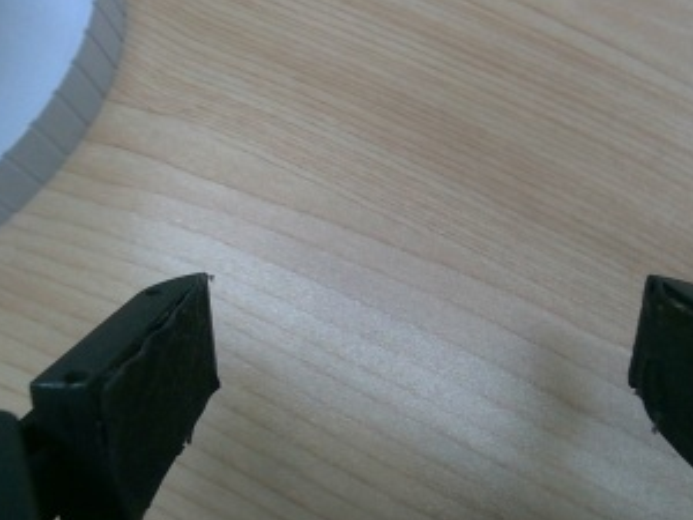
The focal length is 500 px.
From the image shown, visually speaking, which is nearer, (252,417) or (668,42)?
(252,417)

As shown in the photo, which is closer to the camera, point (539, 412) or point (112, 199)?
point (539, 412)

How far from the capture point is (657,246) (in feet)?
0.405

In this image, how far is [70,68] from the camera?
136 millimetres

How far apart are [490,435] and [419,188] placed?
0.064 meters

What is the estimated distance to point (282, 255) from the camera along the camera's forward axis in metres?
0.129

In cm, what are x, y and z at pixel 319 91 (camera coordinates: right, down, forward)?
(-0.7, -4.9, 14.6)

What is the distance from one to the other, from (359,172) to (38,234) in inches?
3.35

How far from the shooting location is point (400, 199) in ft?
0.434

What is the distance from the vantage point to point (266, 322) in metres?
0.123

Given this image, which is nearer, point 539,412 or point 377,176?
point 539,412

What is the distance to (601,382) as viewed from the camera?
0.113 meters

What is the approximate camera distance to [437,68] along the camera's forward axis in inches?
5.77

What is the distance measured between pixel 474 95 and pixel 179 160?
0.085m

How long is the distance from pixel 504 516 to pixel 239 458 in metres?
0.059

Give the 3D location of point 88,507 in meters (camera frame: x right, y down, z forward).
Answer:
(-0.032, 0.031, 0.064)

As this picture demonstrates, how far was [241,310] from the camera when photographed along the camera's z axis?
0.125m

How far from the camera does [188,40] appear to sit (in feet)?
0.507

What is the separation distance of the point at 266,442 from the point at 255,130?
0.083m

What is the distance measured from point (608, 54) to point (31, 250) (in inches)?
6.69

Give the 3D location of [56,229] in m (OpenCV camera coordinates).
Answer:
(-0.075, -0.008, 0.135)
